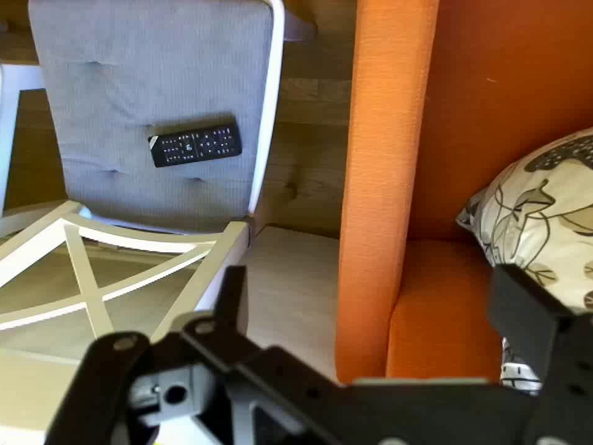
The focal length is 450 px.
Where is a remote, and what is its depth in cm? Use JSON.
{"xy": [194, 145], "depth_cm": 75.4}
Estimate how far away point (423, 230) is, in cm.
77.2
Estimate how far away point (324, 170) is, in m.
1.212
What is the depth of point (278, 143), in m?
1.218
